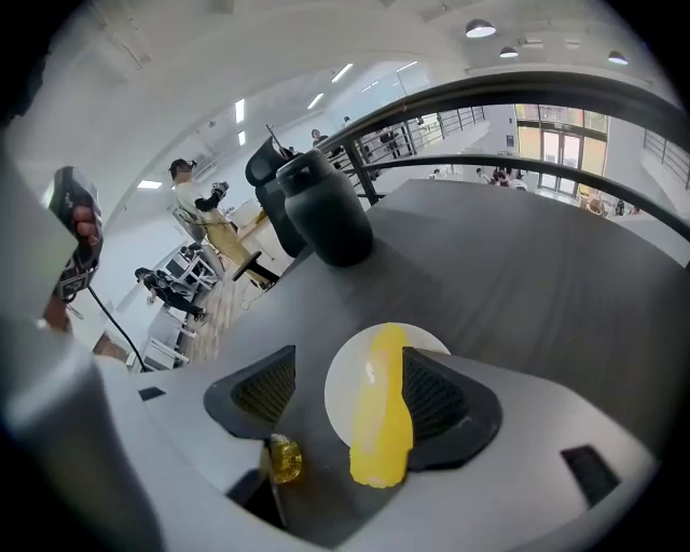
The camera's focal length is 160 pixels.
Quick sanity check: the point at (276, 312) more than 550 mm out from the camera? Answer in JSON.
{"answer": false}
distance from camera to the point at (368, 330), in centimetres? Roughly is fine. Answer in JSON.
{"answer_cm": 20}
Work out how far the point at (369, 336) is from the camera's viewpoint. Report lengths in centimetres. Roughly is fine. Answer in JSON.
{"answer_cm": 19}
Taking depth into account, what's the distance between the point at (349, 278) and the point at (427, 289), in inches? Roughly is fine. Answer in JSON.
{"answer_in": 5}
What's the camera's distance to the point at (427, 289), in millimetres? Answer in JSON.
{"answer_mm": 205}
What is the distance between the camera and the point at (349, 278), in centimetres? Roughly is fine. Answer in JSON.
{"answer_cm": 29}
